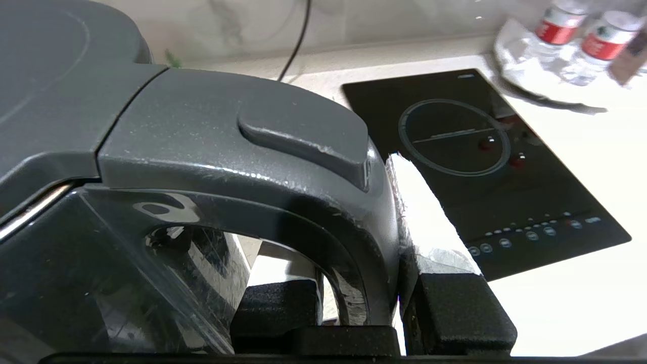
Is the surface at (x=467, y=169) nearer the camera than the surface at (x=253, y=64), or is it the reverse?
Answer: The surface at (x=467, y=169).
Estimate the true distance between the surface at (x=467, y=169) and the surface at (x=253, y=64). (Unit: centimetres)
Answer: 42.6 cm.
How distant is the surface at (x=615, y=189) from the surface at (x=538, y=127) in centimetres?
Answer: 15.9 cm.
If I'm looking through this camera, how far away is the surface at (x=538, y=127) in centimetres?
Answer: 60.9 cm.
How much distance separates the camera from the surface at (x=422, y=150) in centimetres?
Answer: 55.0 cm.
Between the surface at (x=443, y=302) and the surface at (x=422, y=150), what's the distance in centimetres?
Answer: 50.7 cm.
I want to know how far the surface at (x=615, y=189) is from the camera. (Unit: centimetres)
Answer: 52.3 cm.
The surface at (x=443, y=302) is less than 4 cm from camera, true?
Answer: No.
